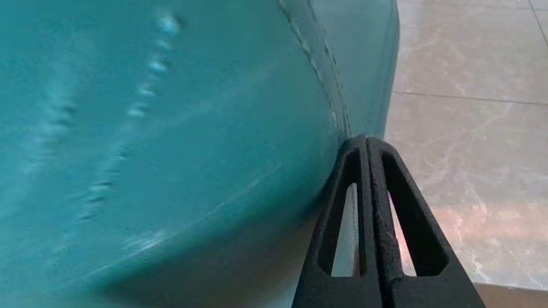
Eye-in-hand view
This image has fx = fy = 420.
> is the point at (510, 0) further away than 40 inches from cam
yes
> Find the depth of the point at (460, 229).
It's about 84.3 centimetres away.
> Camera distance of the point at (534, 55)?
It's roughly 123.0 centimetres from the lens.
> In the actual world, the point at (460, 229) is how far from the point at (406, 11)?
Close to 93.5 centimetres.
